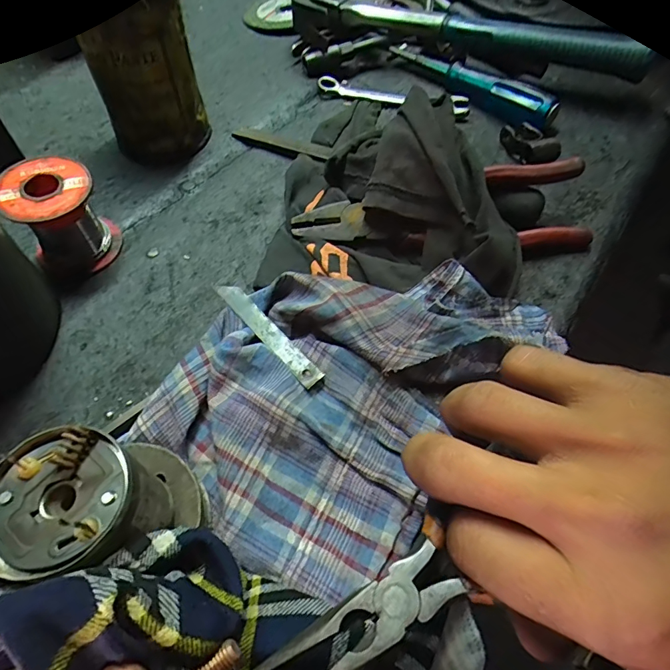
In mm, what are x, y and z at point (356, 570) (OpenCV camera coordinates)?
(10, 105, 194)

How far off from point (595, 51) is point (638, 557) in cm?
41.8

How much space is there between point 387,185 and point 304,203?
66mm

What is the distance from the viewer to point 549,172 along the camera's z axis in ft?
0.96

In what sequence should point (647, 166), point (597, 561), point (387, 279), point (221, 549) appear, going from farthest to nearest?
point (647, 166) > point (387, 279) > point (221, 549) > point (597, 561)

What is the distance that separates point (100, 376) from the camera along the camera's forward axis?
0.834ft

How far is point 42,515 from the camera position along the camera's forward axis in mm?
151

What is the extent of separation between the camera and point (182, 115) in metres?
0.33

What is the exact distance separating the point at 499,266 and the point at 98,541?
23.4 cm

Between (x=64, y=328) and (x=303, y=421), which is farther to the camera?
(x=64, y=328)

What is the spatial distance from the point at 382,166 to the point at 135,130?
191 millimetres

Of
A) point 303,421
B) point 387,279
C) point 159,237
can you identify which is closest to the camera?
point 303,421

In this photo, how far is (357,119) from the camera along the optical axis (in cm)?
38.7

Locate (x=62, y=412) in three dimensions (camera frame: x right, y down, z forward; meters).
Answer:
(-0.152, 0.043, 0.242)

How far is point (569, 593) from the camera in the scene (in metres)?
0.12

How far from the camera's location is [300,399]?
23.6cm

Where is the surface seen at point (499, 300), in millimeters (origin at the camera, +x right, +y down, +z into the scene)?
(96, -20, 255)

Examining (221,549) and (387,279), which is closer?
(221,549)

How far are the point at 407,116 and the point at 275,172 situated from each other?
11.5 centimetres

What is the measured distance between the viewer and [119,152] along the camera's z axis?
14.19 inches

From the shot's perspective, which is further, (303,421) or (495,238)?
(495,238)

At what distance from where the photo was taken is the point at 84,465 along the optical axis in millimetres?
158

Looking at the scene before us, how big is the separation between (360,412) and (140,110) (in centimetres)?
26.8
